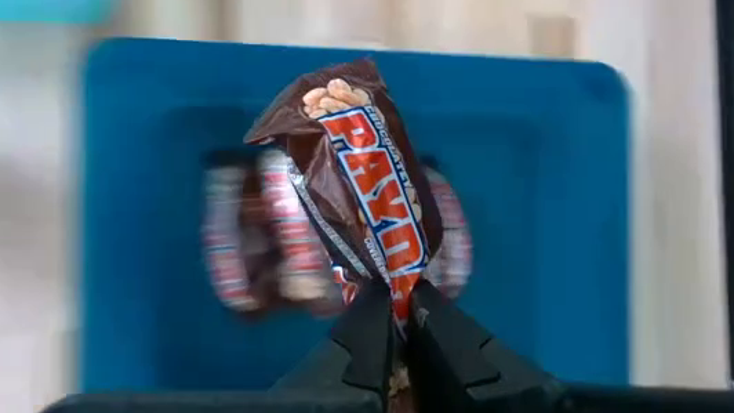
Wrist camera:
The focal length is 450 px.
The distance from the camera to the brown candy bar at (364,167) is 98 mm.
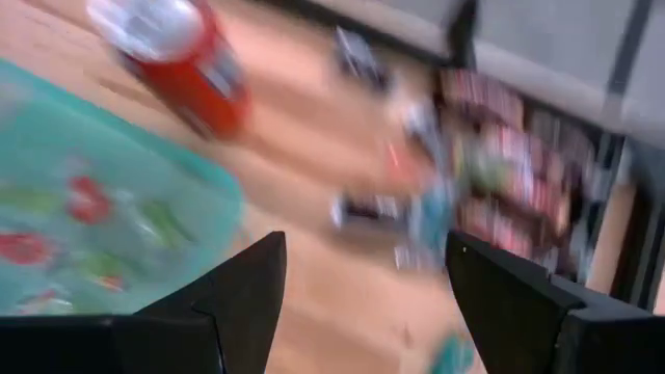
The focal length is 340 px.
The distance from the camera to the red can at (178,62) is 193 mm.
